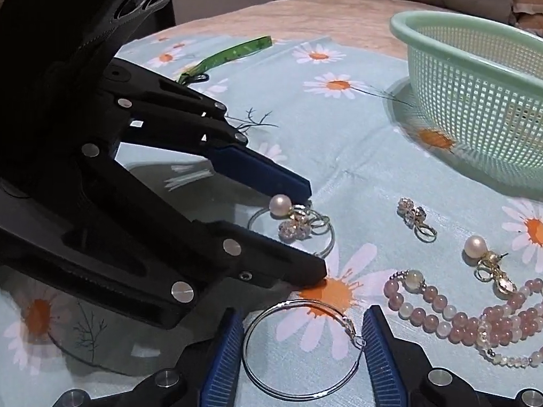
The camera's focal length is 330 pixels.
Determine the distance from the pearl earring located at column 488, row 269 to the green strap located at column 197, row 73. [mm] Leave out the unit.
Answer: 344
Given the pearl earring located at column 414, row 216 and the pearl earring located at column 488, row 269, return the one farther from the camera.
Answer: pearl earring located at column 414, row 216
